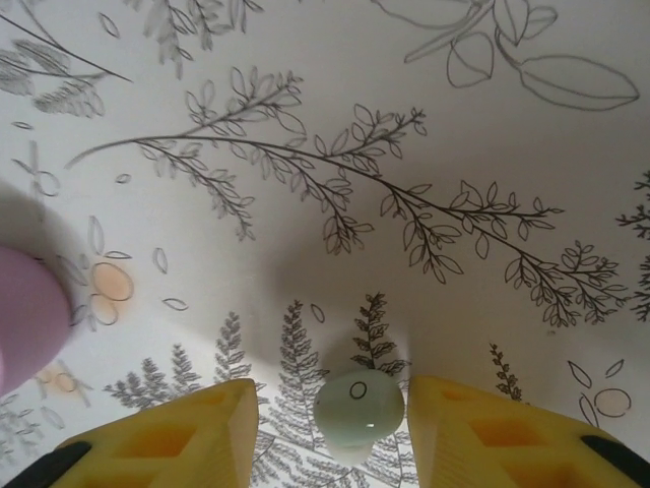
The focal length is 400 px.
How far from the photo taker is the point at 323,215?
89 millimetres

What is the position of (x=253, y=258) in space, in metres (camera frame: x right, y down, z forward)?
(-0.018, 0.004, 0.096)

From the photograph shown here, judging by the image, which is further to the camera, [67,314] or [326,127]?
[67,314]

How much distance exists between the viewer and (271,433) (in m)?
0.111

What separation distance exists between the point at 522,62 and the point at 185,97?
0.069m

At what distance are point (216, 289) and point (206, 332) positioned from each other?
0.014 m

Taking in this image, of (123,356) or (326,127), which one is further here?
(123,356)

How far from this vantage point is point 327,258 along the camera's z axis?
9.2 cm

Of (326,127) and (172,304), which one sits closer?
(326,127)

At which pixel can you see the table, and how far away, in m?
[427, 153], 0.080 m

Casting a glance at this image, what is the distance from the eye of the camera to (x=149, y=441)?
0.231ft

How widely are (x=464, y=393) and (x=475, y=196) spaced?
0.130ft

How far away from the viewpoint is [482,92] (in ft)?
0.245

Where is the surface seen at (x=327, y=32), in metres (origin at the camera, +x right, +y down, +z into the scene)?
(0.000, -0.042, 0.078)

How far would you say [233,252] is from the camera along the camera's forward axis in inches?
3.81

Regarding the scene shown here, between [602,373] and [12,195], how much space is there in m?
0.153

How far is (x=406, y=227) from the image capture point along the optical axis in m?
0.085

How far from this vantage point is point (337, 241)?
0.294 ft

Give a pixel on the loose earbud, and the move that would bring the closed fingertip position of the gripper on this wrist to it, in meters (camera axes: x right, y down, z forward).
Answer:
(358, 405), offset (0.006, 0.001, -0.004)
